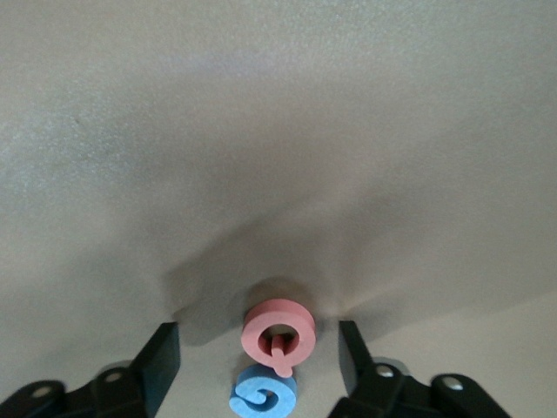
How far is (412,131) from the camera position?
4.56 inches

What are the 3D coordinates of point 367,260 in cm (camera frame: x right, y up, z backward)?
(3.5, -2.0, -13.5)

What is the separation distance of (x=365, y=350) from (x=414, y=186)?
0.208 ft

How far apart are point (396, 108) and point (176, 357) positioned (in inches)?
5.33

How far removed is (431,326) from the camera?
0.486 ft

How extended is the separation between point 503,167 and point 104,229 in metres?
0.15

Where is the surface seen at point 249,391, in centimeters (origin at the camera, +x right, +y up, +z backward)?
(-1.5, -8.4, -15.5)

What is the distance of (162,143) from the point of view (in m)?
0.12

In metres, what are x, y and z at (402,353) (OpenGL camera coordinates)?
(0.056, -0.066, -0.154)

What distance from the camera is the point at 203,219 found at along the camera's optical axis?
0.423 feet

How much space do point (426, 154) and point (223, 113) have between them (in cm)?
7.2

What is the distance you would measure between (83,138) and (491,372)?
20.2 centimetres

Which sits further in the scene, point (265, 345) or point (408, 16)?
point (265, 345)

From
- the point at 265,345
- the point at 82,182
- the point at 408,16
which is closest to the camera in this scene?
the point at 408,16

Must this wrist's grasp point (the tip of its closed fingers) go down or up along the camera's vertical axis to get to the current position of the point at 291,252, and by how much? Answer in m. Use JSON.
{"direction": "up", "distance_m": 0.043}

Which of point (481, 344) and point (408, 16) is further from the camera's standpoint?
point (481, 344)

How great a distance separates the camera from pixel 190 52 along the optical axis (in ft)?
0.35

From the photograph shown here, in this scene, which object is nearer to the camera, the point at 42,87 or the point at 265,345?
the point at 42,87

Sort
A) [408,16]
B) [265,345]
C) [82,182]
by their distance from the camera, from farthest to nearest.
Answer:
[265,345] > [82,182] > [408,16]

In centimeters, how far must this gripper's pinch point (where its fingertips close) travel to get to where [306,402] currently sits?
4.3

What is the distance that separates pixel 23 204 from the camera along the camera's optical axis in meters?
0.13

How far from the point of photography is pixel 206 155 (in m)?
0.12

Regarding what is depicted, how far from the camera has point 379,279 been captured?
13.9 cm

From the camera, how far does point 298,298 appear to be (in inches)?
5.59

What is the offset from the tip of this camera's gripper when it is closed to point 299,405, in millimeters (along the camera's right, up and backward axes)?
(20, -38, -4)

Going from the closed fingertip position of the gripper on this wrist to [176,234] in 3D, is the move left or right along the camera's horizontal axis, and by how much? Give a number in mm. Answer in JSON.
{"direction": "left", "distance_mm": 30}

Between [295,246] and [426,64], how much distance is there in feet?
0.26
